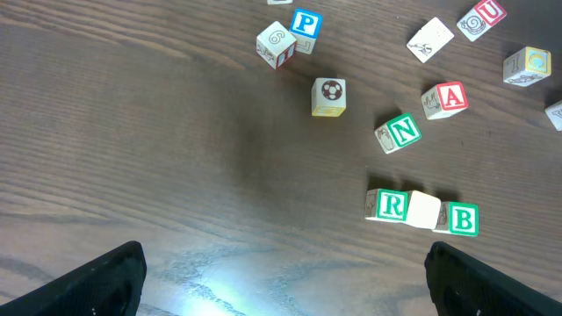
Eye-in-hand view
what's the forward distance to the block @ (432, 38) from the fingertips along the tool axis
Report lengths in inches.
Still 10.3 inches.
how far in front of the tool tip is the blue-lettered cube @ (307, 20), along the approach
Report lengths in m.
Roughly 0.259 metres.
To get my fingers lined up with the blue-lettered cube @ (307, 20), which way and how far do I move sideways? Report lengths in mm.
Looks like 26 millimetres right.
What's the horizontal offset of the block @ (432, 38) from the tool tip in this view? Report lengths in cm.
Approximately 16.2 centimetres right.
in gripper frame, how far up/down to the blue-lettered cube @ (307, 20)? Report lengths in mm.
It's 71 millimetres up in the gripper's frame.
